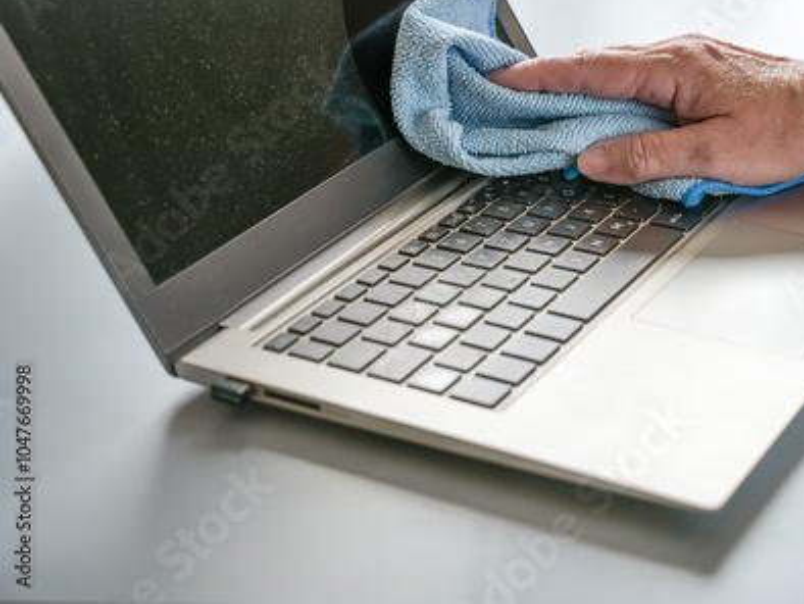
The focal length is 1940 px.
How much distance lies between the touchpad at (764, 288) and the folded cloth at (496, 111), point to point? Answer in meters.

0.165

